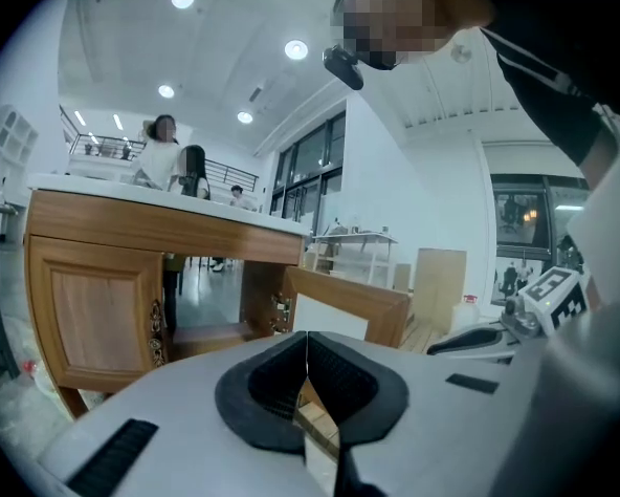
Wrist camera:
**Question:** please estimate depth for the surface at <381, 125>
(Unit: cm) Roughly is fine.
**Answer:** 235 cm from the camera.

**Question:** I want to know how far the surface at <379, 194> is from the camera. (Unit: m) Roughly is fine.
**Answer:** It's roughly 2.37 m from the lens.

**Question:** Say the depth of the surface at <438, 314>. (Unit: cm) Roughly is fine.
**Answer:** 155 cm.

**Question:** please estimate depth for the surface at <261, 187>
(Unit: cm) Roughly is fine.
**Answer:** Looks like 575 cm.

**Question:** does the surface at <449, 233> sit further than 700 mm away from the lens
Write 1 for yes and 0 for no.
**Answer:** 1

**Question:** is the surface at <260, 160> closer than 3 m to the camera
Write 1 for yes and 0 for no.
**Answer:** 0

